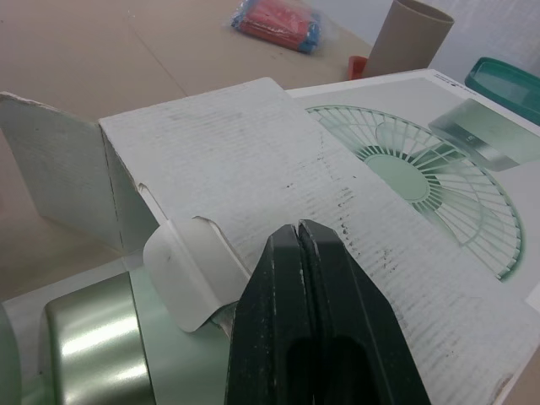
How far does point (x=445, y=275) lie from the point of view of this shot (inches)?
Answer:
About 4.3 in
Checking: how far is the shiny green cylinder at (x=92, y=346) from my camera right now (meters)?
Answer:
About 0.090 m
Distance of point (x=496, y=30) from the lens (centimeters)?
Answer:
About 52.9 cm
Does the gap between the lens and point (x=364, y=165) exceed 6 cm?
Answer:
Yes
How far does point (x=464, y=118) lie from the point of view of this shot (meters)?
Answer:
About 0.199 m
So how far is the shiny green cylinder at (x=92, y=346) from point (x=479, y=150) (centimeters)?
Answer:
About 19.4 cm
